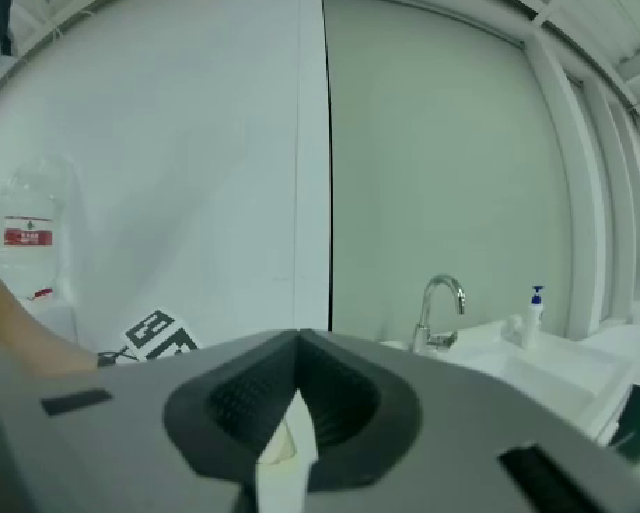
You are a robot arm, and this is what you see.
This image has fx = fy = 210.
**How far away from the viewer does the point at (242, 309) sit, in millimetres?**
Around 585 mm

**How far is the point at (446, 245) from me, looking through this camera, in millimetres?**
Around 800 mm

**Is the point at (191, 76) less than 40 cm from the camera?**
No

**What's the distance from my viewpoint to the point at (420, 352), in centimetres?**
Around 57.9 cm

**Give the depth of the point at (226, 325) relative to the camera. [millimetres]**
Around 583 mm

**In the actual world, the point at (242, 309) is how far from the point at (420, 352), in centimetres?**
Around 52.3 cm

